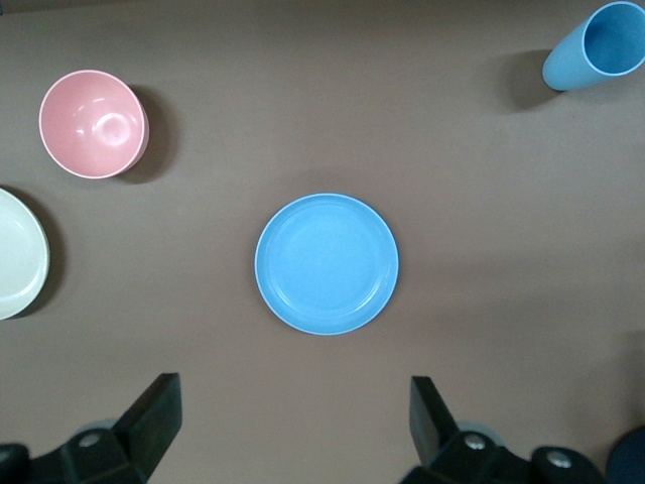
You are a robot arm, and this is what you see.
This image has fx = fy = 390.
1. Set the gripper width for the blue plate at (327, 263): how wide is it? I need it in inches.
7.9 in or so.
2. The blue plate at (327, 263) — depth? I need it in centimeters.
About 55.6 cm.
